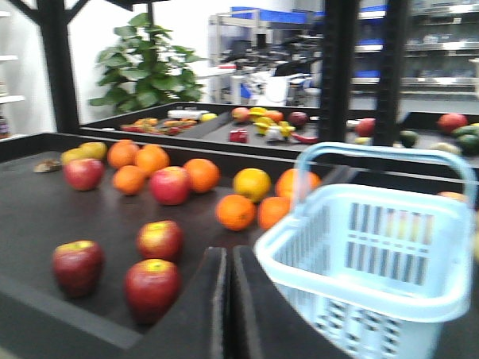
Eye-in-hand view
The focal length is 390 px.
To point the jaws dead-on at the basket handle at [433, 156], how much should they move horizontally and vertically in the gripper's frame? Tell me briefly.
The gripper should go 0.207m to the right and 0.049m down.
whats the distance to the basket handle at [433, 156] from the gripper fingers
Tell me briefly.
Distance from the fingertips to the basket handle at [433, 156]: 0.345m.
